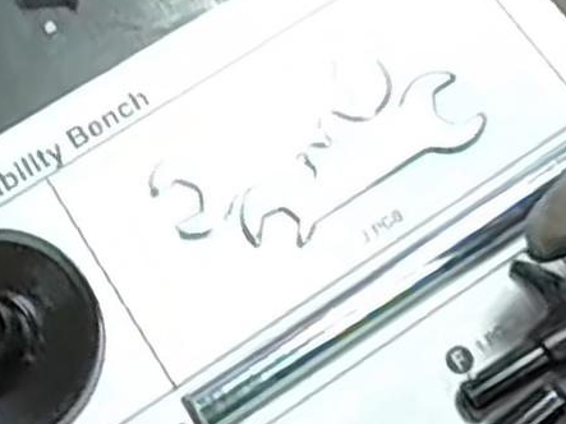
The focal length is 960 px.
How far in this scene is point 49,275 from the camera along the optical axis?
1.088 feet

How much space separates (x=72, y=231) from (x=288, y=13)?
0.377 feet

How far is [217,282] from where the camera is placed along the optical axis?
1.110ft

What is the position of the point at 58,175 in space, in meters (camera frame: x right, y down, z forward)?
(-0.081, -0.013, 0.341)

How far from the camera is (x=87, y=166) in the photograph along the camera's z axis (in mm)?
343

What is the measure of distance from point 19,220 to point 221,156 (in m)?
0.075

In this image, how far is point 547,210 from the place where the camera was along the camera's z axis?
0.921 feet

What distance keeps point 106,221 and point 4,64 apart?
7.4 cm

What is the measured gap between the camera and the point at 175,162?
1.134ft

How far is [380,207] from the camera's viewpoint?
1.135 feet

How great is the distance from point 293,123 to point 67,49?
3.54 inches

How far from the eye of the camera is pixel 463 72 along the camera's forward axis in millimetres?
359

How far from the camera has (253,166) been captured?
34.7cm

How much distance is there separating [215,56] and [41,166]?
7.6 cm

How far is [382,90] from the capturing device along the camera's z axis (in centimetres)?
35.7

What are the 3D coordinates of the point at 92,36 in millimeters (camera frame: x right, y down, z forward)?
(-72, -66, 357)

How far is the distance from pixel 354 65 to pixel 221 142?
5.7 cm

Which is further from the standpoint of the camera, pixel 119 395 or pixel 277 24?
pixel 277 24

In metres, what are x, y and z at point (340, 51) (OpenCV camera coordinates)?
(0.021, -0.060, 0.359)
